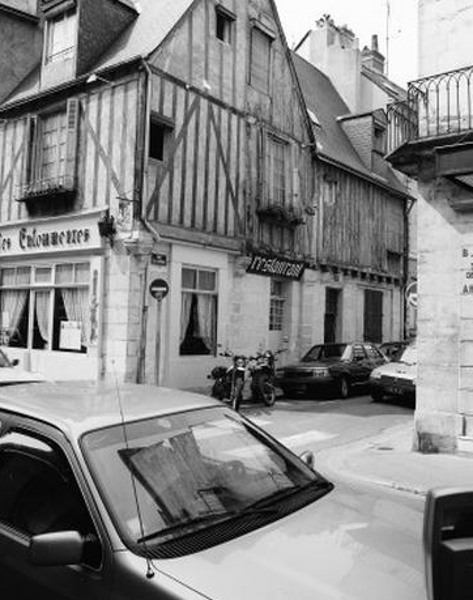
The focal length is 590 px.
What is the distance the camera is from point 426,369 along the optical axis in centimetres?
872

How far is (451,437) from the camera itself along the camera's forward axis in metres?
8.43

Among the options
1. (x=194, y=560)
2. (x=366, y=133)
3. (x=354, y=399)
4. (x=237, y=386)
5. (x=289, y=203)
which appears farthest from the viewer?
(x=366, y=133)

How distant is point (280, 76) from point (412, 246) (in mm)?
10496

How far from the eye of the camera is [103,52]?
15043 mm

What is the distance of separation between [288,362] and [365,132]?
10.1 metres

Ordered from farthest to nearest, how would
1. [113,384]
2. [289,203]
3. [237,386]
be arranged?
[289,203] → [237,386] → [113,384]

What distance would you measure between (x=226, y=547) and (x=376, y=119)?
21.8 m

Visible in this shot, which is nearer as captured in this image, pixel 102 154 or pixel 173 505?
pixel 173 505

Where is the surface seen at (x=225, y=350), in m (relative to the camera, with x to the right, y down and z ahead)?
(-0.29, 1.33, 15.32)

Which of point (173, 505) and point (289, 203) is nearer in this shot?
point (173, 505)

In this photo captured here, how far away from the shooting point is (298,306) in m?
17.9

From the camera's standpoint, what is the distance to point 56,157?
14.9 metres

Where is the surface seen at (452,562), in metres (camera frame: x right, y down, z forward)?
(0.60, 0.73, 1.65)

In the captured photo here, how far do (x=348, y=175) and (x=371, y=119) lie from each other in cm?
305

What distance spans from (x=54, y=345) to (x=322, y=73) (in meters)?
16.8

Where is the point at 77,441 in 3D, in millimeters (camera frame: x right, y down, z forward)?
(-686, 609, 2536)

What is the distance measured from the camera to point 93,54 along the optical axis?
1485 cm

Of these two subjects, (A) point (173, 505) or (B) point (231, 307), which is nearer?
(A) point (173, 505)

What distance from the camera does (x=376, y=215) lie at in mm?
21991

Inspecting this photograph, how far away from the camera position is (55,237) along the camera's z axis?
1451 centimetres

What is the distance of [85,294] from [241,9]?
9009 mm

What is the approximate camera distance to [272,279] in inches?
674
